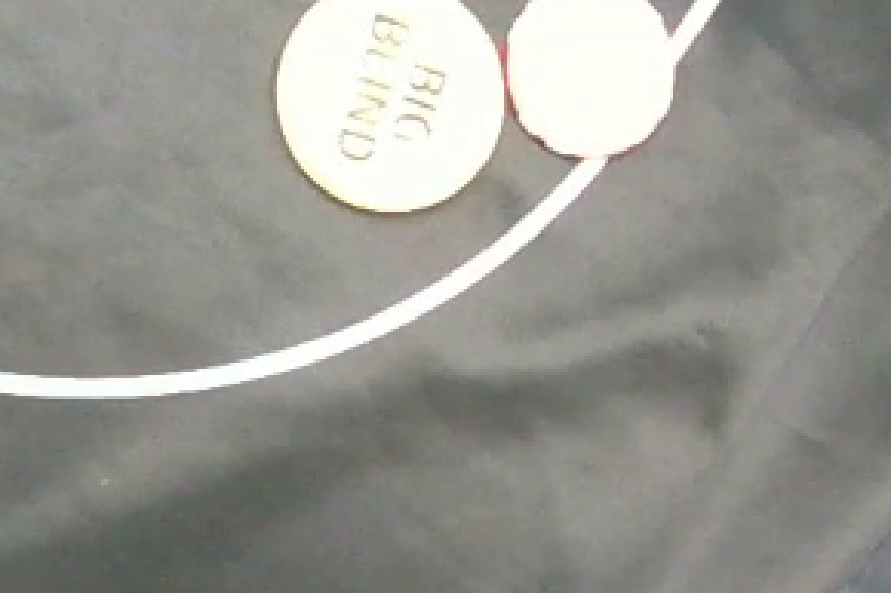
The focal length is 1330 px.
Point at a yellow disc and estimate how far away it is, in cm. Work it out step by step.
Pixel: (391, 72)
Edge pixels: (278, 95), (505, 95)
Size in the image = 505 - 278 = 227 px
True size: about 5.1 cm
Depth = focal length * true size / size in the image = 1330 * 5.1 / 227 = 29.9 cm
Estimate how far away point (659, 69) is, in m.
0.30
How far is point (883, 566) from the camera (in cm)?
33.2
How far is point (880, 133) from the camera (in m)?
0.32
